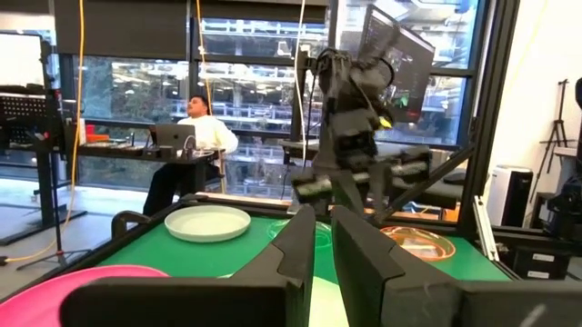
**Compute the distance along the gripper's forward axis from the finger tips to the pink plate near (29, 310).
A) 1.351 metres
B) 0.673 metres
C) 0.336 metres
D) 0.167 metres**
D

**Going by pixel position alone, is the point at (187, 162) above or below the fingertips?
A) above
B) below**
A

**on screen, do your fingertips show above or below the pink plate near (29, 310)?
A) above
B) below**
A

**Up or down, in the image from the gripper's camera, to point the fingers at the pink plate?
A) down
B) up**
A

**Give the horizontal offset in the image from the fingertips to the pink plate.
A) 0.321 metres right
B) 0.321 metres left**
B

